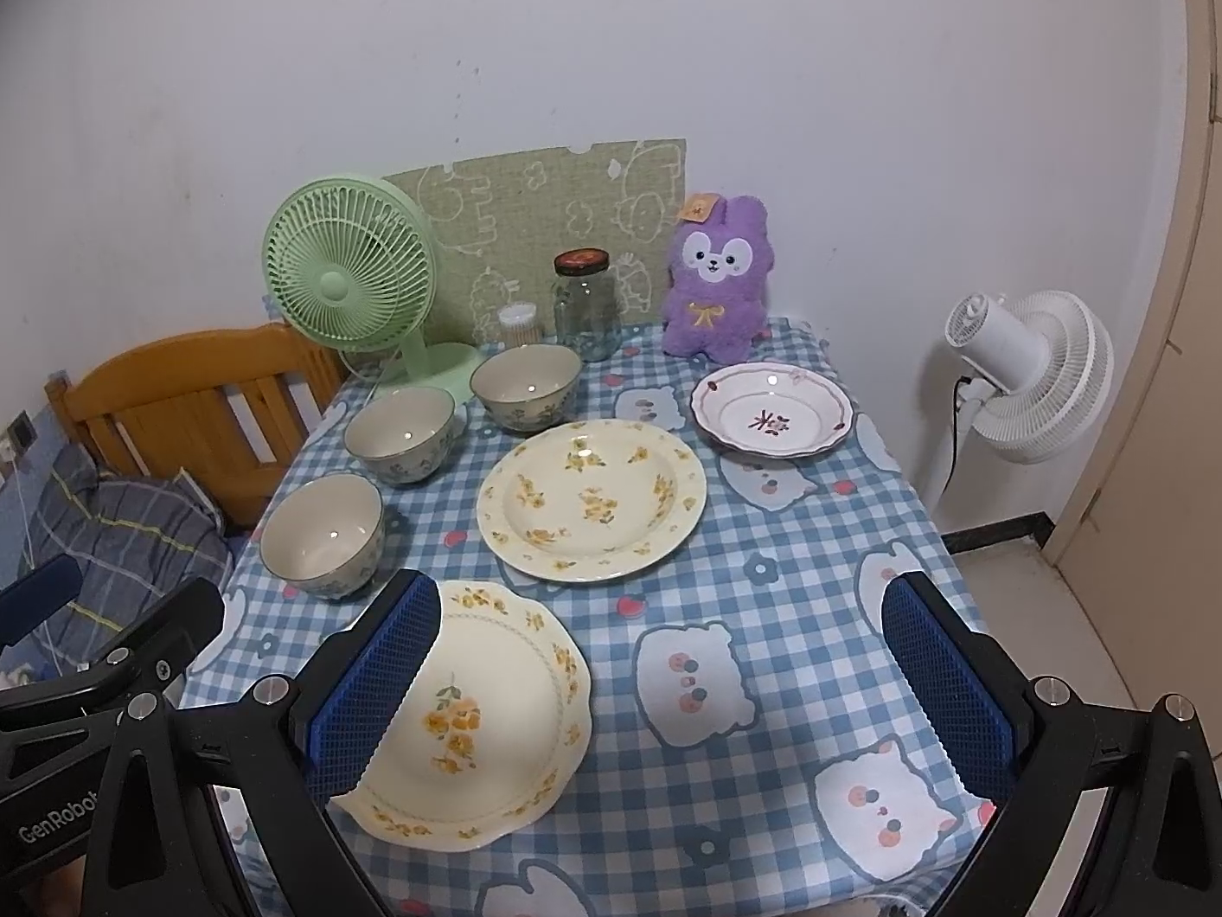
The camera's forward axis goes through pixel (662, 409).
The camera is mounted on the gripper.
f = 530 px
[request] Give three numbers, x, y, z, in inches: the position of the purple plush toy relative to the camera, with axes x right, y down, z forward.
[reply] 3.2, -8.3, 25.6
